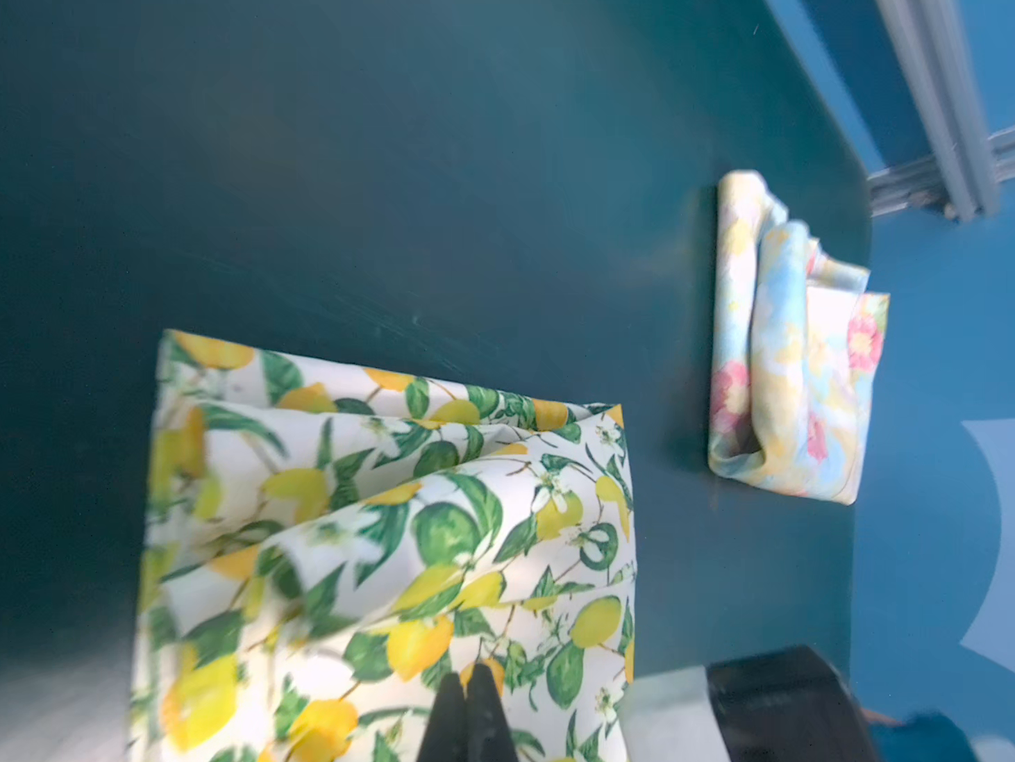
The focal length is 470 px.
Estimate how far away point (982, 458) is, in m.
0.447
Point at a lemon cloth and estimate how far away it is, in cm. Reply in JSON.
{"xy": [388, 525], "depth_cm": 12.1}
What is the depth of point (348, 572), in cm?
11.4
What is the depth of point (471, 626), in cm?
16.3
